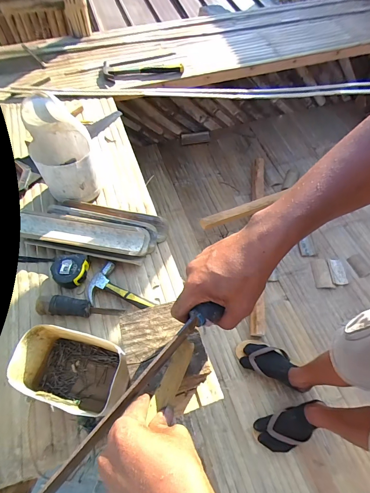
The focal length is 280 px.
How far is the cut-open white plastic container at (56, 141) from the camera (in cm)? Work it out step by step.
Edge pixels: (38, 93), (85, 202)
Physical size: about 30.8 cm
Size in pixels = sqrt((85 - 38)^2 + (202 - 93)^2) = 119 px
Depth = focal length * physical size / size in pixels = 280 * 30.8 / 119 = 72.5 cm
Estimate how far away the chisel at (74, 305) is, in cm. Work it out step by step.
Edge pixels: (35, 304), (124, 310)
Physical size: about 19.9 cm
Size in pixels = sqrt((124 - 35)^2 + (310 - 304)^2) = 89 px
Depth = focal length * physical size / size in pixels = 280 * 19.9 / 89 = 62.6 cm
